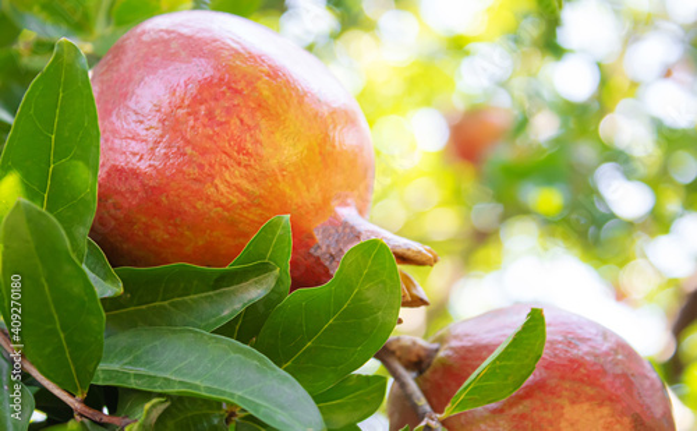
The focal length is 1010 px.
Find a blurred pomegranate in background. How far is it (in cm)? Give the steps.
Location: (478, 131)
Opposite edges: (452, 151), (510, 110)
Apparent size = √((510 − 452)² + (151 − 110)²) = 71 px
Real size ≈ 6.8 cm
Depth = focal length × real size / apparent size = 1010 × 6.8 / 71 = 96.7 cm
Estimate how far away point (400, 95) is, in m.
1.016
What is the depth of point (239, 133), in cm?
27.8
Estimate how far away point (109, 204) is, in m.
0.284
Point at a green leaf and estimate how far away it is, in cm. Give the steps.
Location: (186, 295)
Opposite edges: (103, 307), (275, 281)
Apparent size = √((275 − 103)² + (307 − 281)²) = 174 px
Real size ≈ 4.5 cm
Depth = focal length × real size / apparent size = 1010 × 4.5 / 174 = 26.1 cm
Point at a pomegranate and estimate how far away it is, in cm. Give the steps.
Location: (229, 148)
Opposite edges: (92, 84), (435, 254)
Apparent size = √((435 − 92)² + (254 − 84)²) = 383 px
Real size ≈ 10.7 cm
Depth = focal length × real size / apparent size = 1010 × 10.7 / 383 = 28.2 cm
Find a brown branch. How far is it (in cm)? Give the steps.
Location: (409, 389)
Opposite edges: (382, 346), (438, 430)
Apparent size = √((438 − 382)² + (430 − 346)²) = 101 px
Real size ≈ 3.0 cm
Depth = focal length × real size / apparent size = 1010 × 3.0 / 101 = 30.0 cm
